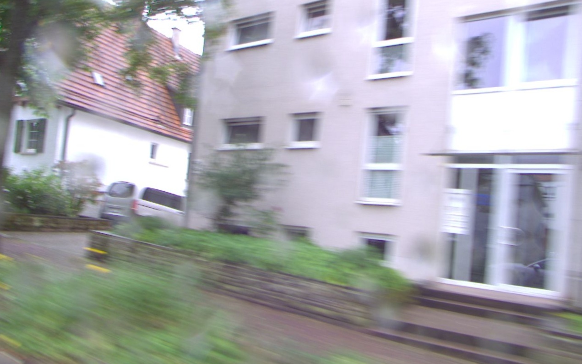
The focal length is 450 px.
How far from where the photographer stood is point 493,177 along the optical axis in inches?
526

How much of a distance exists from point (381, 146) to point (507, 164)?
2.69m

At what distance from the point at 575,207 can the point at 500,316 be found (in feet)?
8.02

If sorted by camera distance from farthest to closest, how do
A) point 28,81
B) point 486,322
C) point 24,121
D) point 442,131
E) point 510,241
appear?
point 24,121, point 28,81, point 510,241, point 442,131, point 486,322

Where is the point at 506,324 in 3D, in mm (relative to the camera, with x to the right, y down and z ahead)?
(3326, 2101, 6734)

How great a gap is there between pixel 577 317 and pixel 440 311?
1.94m

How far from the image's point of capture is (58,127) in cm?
1772

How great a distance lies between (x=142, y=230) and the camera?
9.40 meters

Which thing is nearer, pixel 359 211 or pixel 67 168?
pixel 359 211

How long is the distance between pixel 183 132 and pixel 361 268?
1819cm

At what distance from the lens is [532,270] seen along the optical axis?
1278 cm

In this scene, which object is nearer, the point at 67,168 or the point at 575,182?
the point at 575,182

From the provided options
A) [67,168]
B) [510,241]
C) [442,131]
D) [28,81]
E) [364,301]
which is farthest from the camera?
[67,168]

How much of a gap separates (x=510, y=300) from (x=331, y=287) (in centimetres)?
314

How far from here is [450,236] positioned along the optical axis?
30.3 ft

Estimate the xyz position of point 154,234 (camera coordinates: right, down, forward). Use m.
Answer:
(-2.76, 1.04, 9.18)

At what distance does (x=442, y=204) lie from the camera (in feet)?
29.7

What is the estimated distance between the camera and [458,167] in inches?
355

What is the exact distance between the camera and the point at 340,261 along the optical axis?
6.88 m

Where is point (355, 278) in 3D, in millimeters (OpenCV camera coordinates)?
(951, 1381, 6572)

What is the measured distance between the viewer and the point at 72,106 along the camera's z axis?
17717 millimetres

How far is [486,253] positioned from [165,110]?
57.0 ft
